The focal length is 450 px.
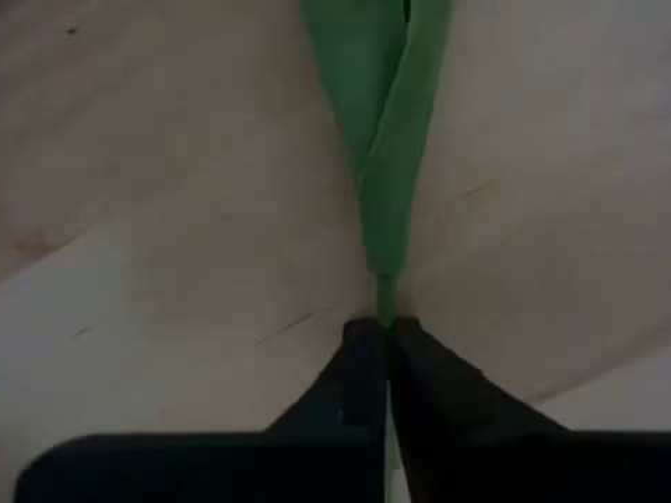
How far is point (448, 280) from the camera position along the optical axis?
0.357 feet

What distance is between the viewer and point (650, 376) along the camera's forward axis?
4.68 inches

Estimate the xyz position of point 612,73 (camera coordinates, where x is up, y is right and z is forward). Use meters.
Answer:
(0.038, 0.059, 0.094)

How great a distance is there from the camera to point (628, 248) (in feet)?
0.350

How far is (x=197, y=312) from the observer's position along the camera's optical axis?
11.1 centimetres

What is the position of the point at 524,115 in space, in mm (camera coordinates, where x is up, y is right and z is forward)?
(29, 41, 97)

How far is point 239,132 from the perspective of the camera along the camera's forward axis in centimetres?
9.8

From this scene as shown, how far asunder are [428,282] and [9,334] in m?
0.104

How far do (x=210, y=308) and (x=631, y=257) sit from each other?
0.103 m

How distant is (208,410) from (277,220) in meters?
0.056

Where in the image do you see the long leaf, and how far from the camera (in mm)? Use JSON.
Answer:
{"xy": [379, 112], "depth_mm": 94}

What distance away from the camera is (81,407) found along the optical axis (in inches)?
4.71

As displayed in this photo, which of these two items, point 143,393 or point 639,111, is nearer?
point 639,111

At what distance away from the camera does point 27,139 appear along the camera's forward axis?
98 millimetres

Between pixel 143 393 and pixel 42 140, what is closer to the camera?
pixel 42 140

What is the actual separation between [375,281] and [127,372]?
6.8 cm

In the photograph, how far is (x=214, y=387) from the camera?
0.387 ft
